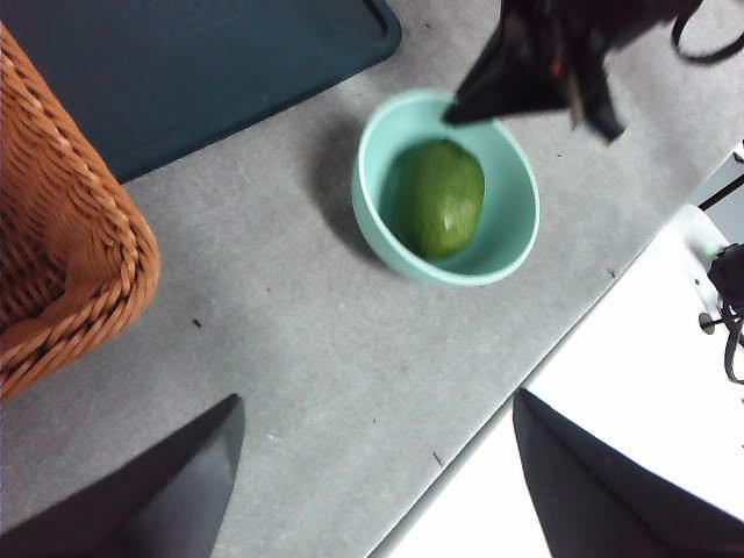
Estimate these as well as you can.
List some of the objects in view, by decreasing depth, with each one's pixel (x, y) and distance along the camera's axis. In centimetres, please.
- mint green bowl: [505, 237]; 34.5 cm
- green avocado: [441, 185]; 32.0 cm
- dark gray tray: [149, 84]; 30.9 cm
- brown wicker basket: [79, 262]; 24.2 cm

